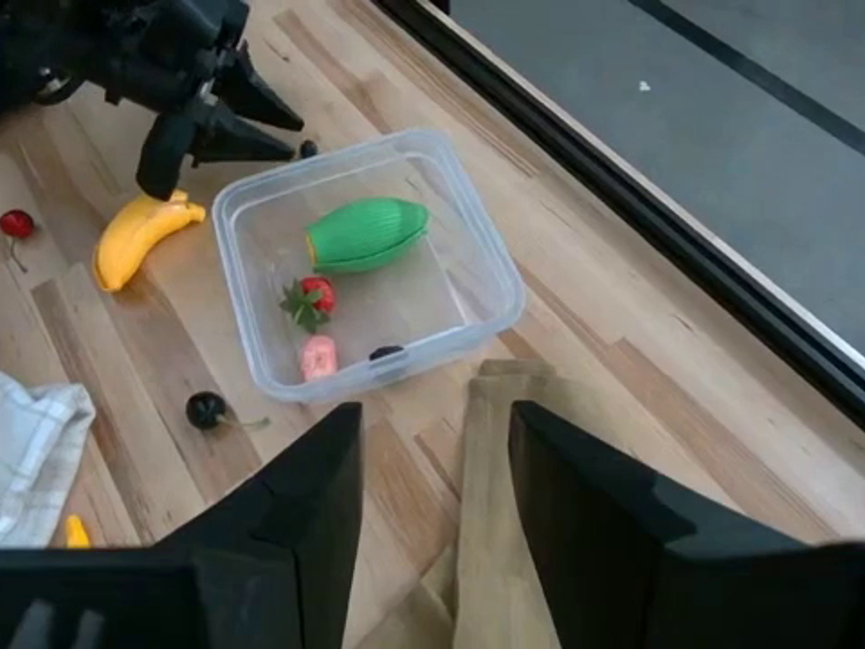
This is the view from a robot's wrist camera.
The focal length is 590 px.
1. Would the fingertips move past the strawberry @ (310, 298) with the gripper advancing 12 centimetres? Write 1 for yes and 0 for no.
0
2. Quick one: in the image, is the strawberry @ (310, 298) right of the banana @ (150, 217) or left of it?
right
